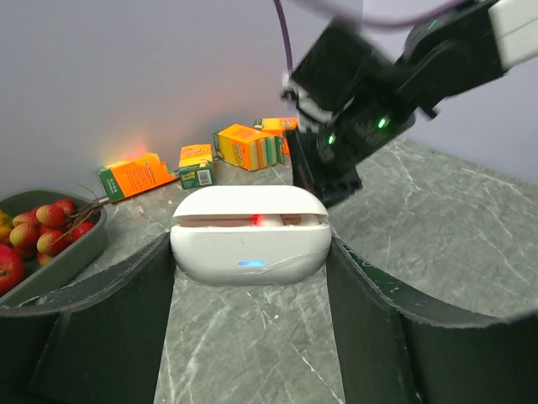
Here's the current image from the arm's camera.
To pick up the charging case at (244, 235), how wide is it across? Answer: 1.6 inches
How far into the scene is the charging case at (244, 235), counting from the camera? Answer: 5.1 inches
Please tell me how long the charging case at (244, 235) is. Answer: 2.5 inches
